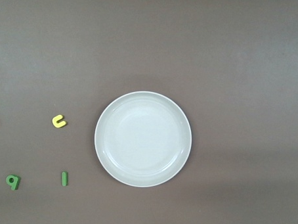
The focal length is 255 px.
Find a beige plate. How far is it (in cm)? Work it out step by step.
Position in the image: (143, 138)
Opposite edges: (94, 139), (192, 139)
Apparent span = 192 - 94 = 98 px
Physical span ≈ 19.8 cm
Depth = focal length * physical span / apparent span = 255 * 19.8 / 98 = 51.5 cm
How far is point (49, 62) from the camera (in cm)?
51.1
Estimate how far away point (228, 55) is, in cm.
51.3
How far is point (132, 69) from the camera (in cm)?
51.6
